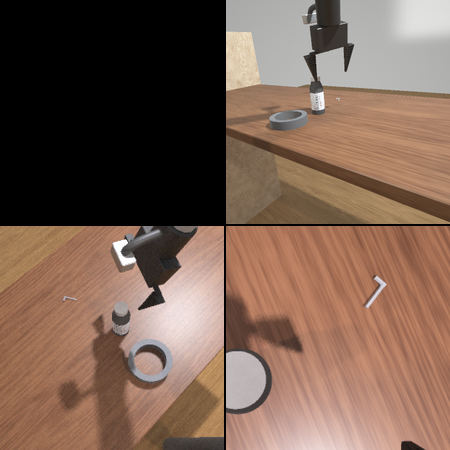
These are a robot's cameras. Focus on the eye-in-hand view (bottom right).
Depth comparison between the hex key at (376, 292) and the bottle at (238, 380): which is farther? hex key
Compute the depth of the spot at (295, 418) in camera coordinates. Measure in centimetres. 25.7
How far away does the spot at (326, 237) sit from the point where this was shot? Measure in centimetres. 29.9
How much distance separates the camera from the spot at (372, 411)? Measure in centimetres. 28.3
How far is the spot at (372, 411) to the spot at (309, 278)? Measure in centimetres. 14.9
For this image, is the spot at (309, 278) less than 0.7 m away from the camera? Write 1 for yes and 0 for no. 1
